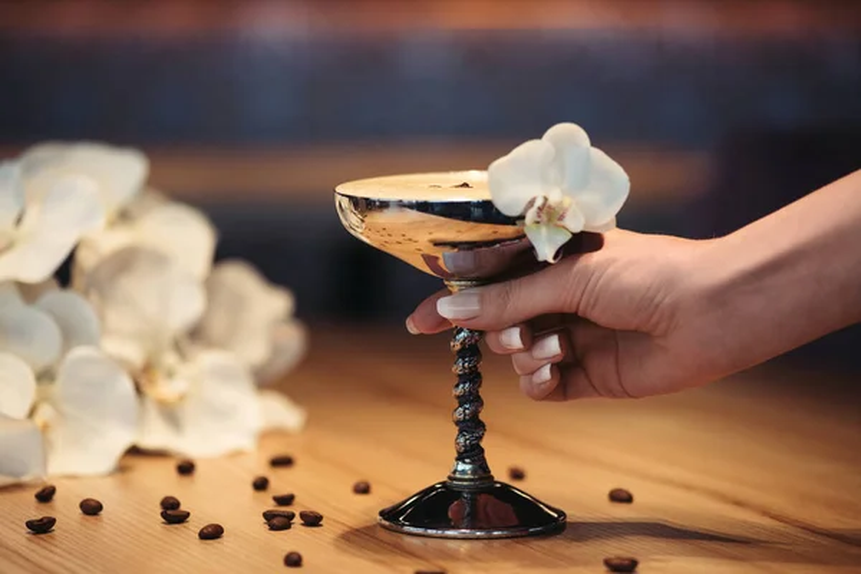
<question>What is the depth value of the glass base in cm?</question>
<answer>94.4 centimetres</answer>
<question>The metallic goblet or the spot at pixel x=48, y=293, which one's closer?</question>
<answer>The metallic goblet</answer>
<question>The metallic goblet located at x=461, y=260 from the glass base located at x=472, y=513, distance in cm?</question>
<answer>11.5 centimetres</answer>
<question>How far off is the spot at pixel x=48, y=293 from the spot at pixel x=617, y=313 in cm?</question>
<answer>33.9 centimetres</answer>
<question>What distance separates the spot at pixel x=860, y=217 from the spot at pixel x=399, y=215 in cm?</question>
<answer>19.6 centimetres</answer>
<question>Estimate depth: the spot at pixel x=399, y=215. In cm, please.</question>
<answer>89.7 centimetres</answer>
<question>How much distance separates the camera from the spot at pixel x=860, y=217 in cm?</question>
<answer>89.0 centimetres</answer>
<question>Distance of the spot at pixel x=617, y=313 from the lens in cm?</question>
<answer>92.9 centimetres</answer>
